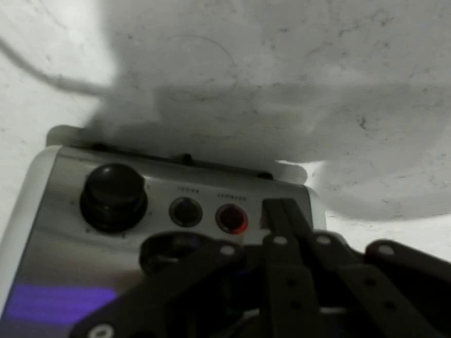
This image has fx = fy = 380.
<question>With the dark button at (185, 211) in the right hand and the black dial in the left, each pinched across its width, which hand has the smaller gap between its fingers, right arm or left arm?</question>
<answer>Right arm</answer>
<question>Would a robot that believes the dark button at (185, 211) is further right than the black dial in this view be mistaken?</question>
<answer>No</answer>
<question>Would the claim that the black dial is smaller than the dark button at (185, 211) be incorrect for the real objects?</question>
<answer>Yes</answer>
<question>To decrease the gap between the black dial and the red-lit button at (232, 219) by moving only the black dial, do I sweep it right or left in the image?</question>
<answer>Right</answer>
